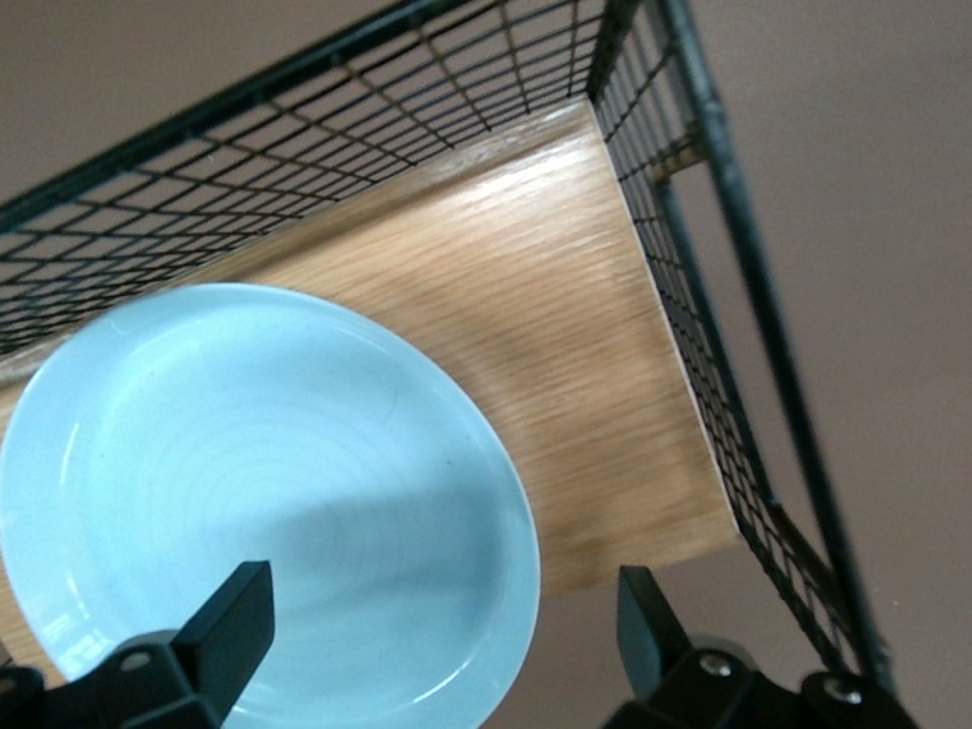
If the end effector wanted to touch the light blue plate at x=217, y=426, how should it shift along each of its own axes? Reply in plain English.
In the tool frame, the light blue plate at x=217, y=426 is offset from the fingertips by 83 mm to the left, 35 mm up and 44 mm forward.
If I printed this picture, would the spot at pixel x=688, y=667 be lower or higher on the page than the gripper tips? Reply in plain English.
In the picture, the spot at pixel x=688, y=667 appears lower than the gripper tips.
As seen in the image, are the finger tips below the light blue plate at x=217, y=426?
Yes.
